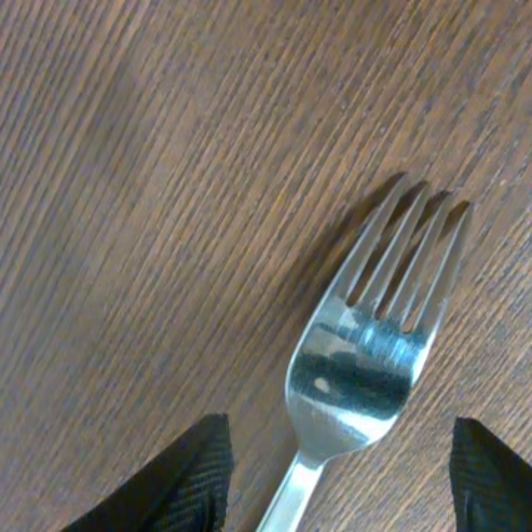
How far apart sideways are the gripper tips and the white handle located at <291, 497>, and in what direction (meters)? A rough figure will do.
0.01 m to the left.
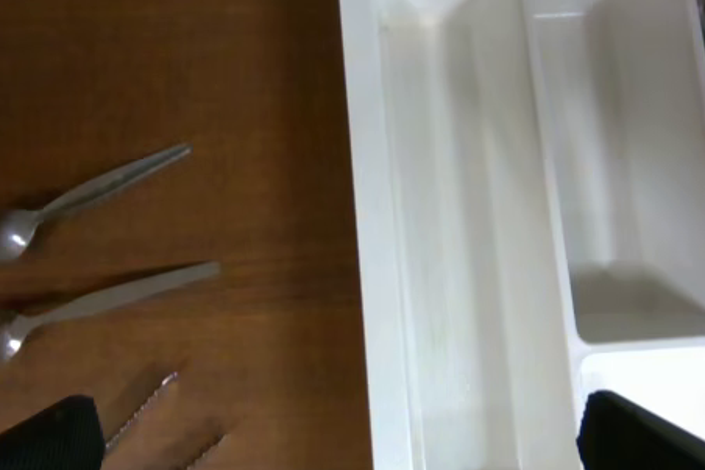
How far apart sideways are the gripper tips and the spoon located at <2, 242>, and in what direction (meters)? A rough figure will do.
0.19 m to the left.
